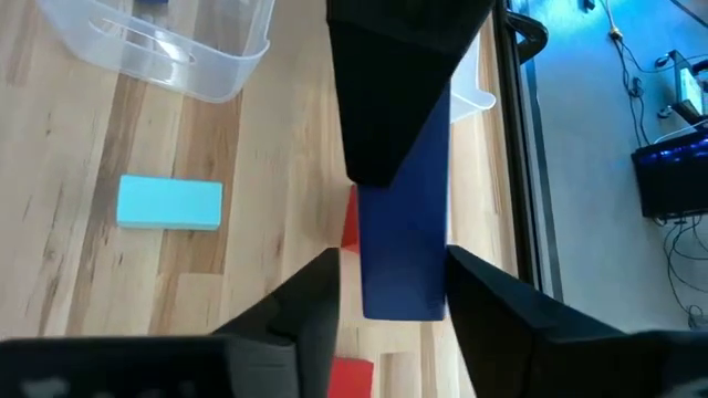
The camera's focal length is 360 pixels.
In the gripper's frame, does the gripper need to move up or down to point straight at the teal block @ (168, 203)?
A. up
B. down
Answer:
B. down
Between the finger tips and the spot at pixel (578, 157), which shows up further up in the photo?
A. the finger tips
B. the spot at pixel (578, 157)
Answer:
B. the spot at pixel (578, 157)
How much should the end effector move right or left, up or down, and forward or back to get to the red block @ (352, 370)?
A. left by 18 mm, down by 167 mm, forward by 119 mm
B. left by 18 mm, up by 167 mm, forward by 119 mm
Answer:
A. left by 18 mm, down by 167 mm, forward by 119 mm
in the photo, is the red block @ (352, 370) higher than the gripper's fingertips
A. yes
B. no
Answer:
B. no
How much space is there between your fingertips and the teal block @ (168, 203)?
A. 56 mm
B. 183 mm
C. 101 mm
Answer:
B. 183 mm
